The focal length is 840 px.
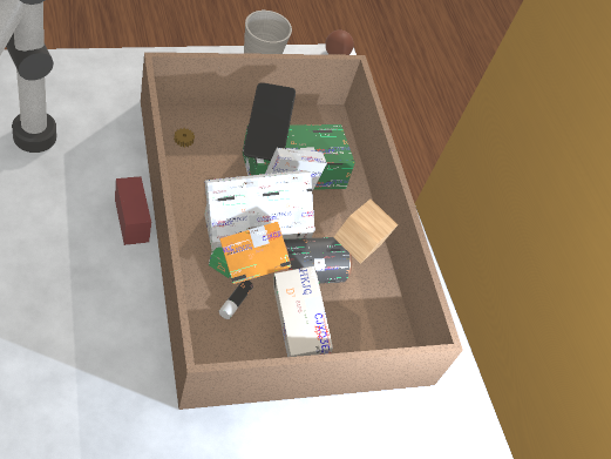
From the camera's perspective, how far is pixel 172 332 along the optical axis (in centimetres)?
121.8

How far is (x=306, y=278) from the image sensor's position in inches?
48.87

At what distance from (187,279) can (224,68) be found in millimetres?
399

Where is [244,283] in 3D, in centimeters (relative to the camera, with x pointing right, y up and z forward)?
(-9.6, -8.5, 131.2)

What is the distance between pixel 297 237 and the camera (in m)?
1.353

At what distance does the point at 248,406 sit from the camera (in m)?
1.218

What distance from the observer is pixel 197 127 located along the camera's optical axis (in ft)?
4.941

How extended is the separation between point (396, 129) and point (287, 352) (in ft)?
5.806

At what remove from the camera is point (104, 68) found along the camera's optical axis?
1544 mm

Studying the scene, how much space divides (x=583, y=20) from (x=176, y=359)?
99.5cm

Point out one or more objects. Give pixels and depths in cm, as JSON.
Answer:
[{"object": "box", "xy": [259, 203], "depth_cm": 127.9}, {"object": "phone", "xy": [269, 120], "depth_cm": 142.0}, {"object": "ball", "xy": [339, 44], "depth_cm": 165.1}]

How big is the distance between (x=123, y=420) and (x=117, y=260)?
26.9 cm

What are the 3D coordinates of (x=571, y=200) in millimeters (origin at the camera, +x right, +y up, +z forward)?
(522, 57, 1669)

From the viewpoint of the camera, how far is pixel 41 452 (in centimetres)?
111.4

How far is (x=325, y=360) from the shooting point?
3.785ft
